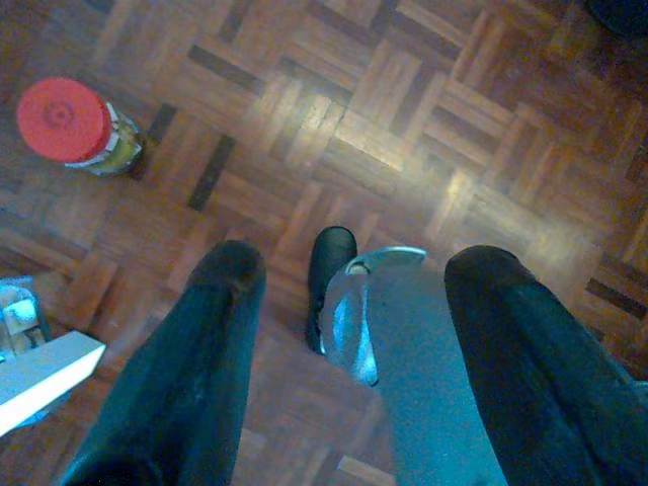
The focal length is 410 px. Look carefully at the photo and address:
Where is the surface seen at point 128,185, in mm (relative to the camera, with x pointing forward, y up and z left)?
(626, 88, 299)

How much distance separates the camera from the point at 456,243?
678 mm

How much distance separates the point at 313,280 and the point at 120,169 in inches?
12.95

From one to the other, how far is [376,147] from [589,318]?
49.2 centimetres

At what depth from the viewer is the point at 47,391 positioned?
0.494 metres

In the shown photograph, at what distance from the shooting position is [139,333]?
0.644 m

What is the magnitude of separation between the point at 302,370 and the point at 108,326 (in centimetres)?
31.1

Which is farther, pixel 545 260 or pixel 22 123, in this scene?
pixel 545 260

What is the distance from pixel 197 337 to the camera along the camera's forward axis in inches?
2.48

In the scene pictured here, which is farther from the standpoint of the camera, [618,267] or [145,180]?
[618,267]

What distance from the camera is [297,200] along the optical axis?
649 millimetres

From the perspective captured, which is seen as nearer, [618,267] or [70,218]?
[70,218]

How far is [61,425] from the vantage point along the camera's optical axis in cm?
64.1

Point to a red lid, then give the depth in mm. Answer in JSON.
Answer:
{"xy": [71, 126], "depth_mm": 488}

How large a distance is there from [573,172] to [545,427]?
2.492ft

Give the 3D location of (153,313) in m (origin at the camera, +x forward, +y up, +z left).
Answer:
(0.645, -0.111, 0.267)

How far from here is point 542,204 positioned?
68.7 cm

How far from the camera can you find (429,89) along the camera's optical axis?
66.1 centimetres
